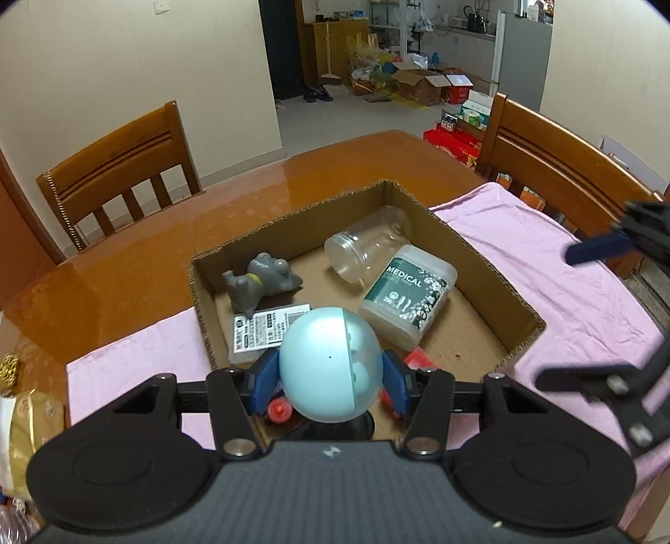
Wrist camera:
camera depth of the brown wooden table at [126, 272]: 39.9 centimeters
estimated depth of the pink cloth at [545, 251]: 36.4 centimeters
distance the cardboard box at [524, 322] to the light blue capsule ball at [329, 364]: 20.1 centimeters
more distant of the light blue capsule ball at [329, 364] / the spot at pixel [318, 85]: the spot at pixel [318, 85]
